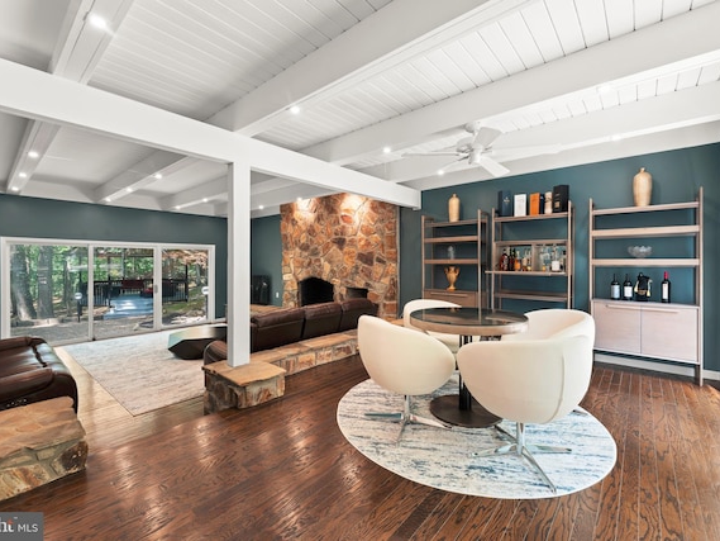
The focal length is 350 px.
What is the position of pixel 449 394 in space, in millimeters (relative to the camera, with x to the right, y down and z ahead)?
(840, 1160, 3303)

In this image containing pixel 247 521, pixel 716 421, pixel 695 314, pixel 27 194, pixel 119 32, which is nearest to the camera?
pixel 247 521

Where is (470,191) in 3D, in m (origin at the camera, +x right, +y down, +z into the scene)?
(1.74, -1.24, 5.59)

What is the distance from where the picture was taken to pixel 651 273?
13.8 ft

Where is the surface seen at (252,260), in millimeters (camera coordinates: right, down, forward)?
(-2904, -271, 9552)

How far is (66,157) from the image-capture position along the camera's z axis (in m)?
4.94

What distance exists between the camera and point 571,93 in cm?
257

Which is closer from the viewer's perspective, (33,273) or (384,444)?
(384,444)

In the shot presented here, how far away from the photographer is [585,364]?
205cm

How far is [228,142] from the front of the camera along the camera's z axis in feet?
11.0

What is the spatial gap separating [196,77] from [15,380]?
8.60ft

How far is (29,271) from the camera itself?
6.43 metres

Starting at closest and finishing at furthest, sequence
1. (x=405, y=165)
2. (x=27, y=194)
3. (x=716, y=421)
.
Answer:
(x=716, y=421)
(x=405, y=165)
(x=27, y=194)

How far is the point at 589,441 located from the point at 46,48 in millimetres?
4620

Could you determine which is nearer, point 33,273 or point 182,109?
point 182,109

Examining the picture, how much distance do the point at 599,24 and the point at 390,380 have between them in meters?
2.70

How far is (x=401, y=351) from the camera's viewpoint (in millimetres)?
2388

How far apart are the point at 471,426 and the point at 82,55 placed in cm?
363

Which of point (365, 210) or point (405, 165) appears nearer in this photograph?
point (405, 165)

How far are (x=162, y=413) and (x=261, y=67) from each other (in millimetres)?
3197

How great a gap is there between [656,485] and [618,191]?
11.7 ft

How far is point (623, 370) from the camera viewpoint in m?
4.13

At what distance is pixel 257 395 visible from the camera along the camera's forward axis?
123 inches
